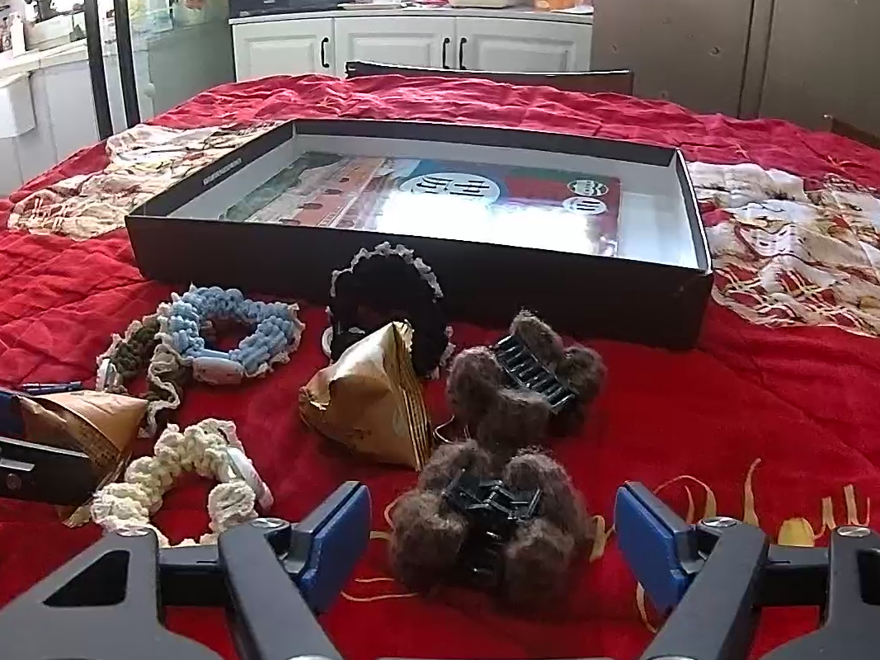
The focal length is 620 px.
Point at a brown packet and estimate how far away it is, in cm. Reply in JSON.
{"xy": [367, 403], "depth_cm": 20.4}
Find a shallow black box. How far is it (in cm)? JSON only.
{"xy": [656, 299], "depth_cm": 27.0}
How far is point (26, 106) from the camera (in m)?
2.12
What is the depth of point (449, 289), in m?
0.29
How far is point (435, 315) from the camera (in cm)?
27.2
